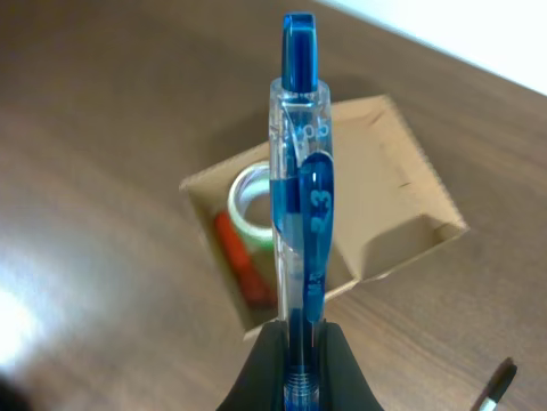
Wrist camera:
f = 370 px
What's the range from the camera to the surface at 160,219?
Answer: 0.549 m.
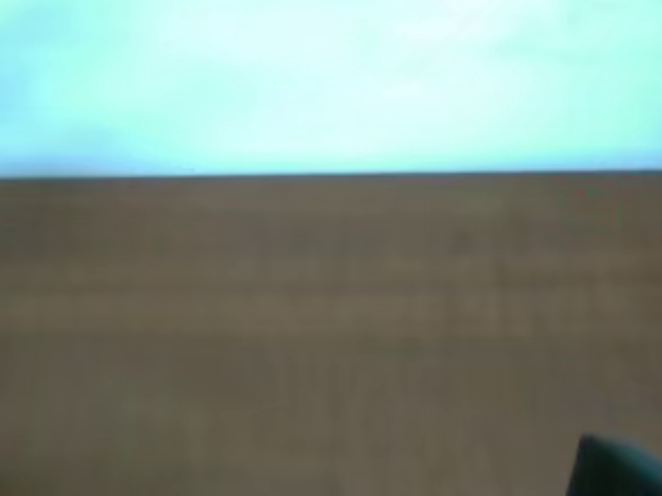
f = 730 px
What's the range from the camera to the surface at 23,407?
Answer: 0.500 m.
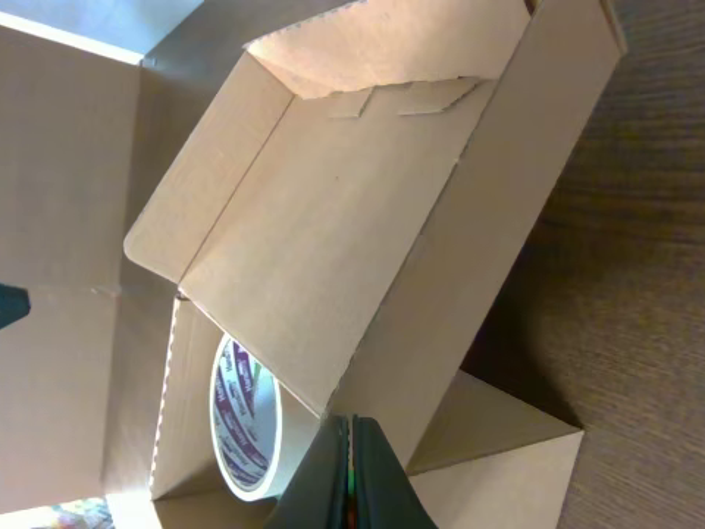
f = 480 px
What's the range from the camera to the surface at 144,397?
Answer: 0.686 m.
